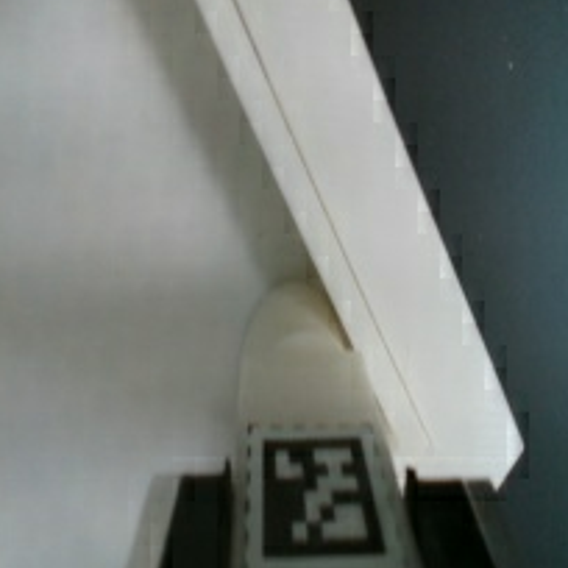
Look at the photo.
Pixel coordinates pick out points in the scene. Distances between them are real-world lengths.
The distance of point (508,240) from point (421,226) is about 5.3 cm.
From the viewpoint of this photo, the tabletop at (84,246) is 13.1 cm away.
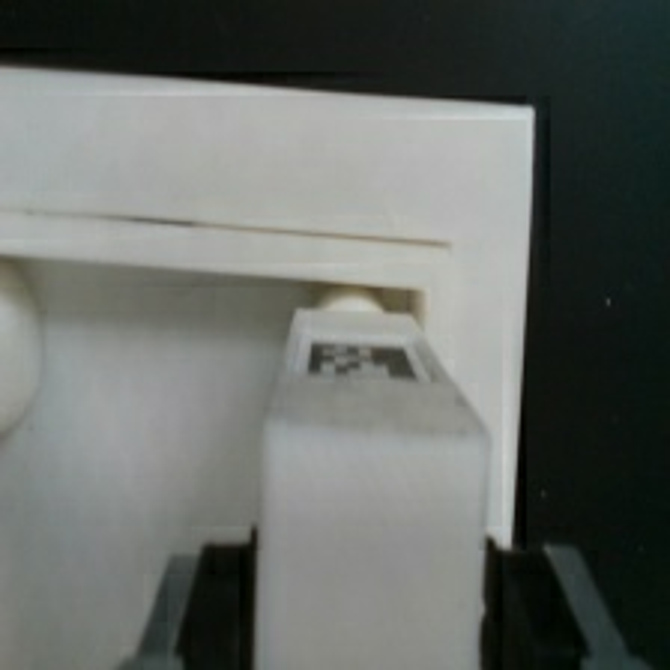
The distance of point (267,136) from the tabletop at (288,37) is about 3.5 cm.
From the viewpoint of this photo, point (309,37) is 14.8 cm away.
